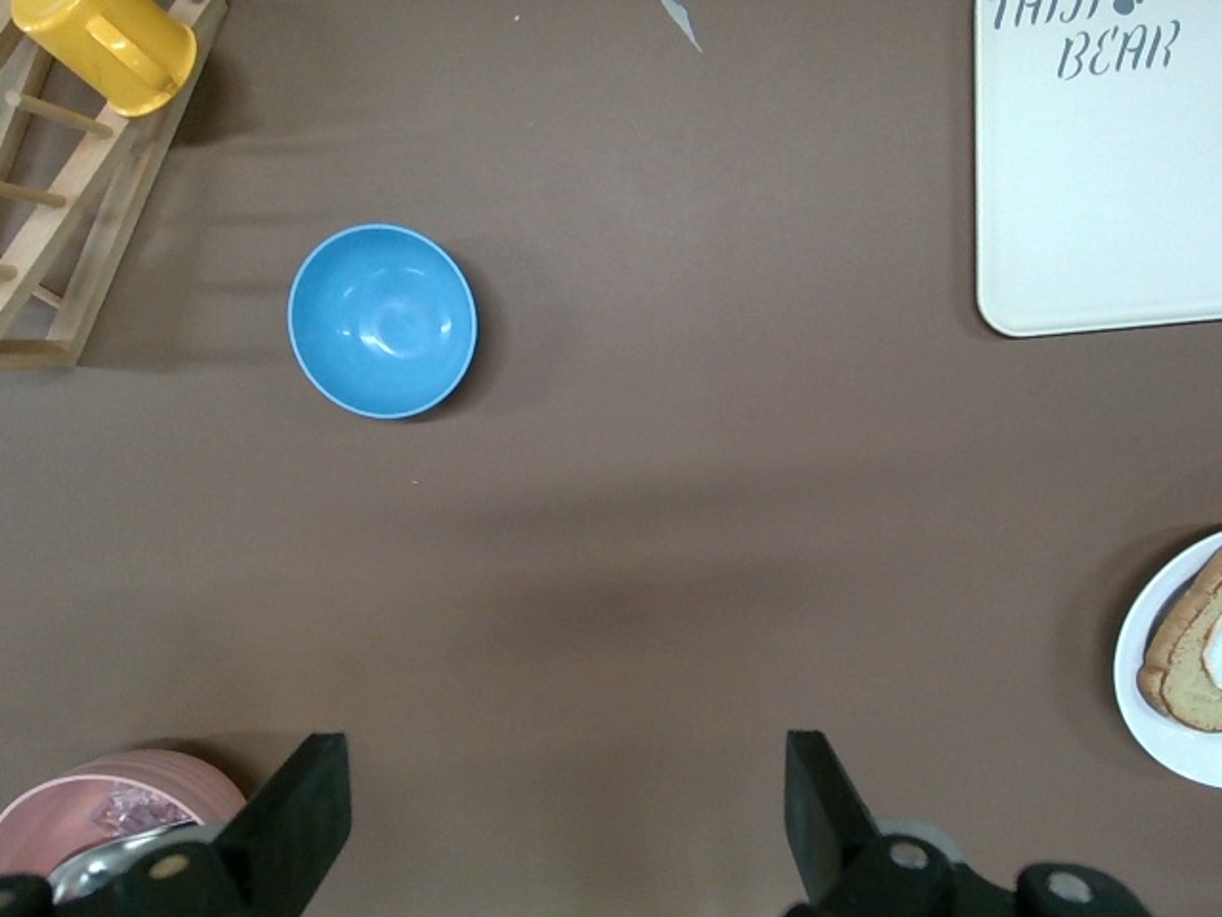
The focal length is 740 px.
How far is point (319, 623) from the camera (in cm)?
61.7
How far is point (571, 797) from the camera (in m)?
0.637
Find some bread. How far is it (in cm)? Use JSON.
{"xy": [1177, 686], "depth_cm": 56.5}
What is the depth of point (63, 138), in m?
0.550
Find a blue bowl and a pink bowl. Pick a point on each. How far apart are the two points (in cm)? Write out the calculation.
Blue bowl: pixel (379, 300), depth ≈ 55.3 cm
Pink bowl: pixel (44, 822), depth ≈ 59.8 cm
Gap in the image plane ≈ 50.4 cm
Depth gap = 59.8 − 55.3 = 4.5 cm
Total distance = √(gap in the image plane² + depth gap²) = √(50.4² + 4.5²) = 50.6 cm
